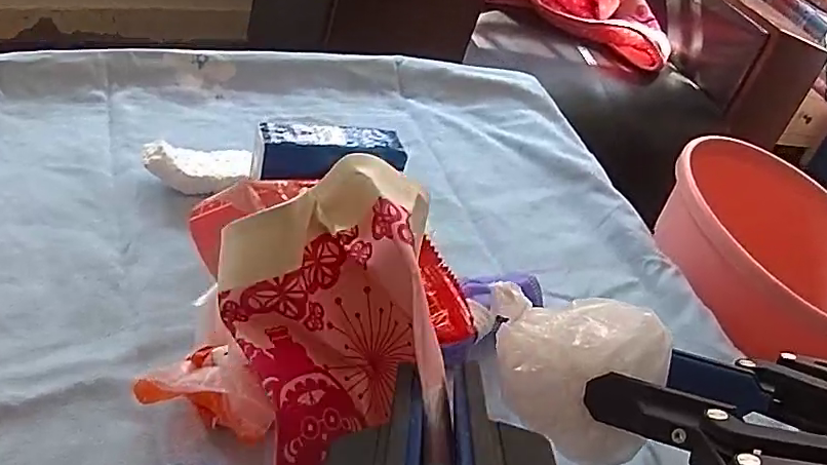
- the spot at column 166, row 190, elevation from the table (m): 0.000
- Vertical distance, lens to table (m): 0.223
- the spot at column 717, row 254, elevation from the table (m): 0.025
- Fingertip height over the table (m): 0.117
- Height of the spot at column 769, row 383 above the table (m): 0.084
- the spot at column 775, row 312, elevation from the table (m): 0.023
